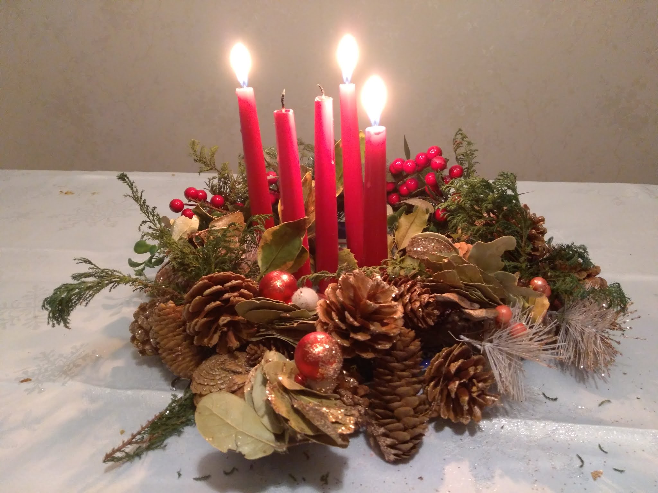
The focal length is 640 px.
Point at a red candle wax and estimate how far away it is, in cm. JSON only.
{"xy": [325, 187], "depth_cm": 63.3}
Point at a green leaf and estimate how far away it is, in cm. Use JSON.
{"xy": [234, 426], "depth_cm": 50.4}
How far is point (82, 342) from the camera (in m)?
0.703
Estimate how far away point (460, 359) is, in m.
0.553
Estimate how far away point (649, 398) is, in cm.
59.9
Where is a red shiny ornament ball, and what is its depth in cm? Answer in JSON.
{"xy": [318, 357], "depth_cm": 50.7}
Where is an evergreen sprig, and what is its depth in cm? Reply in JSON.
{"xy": [156, 430], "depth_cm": 55.6}
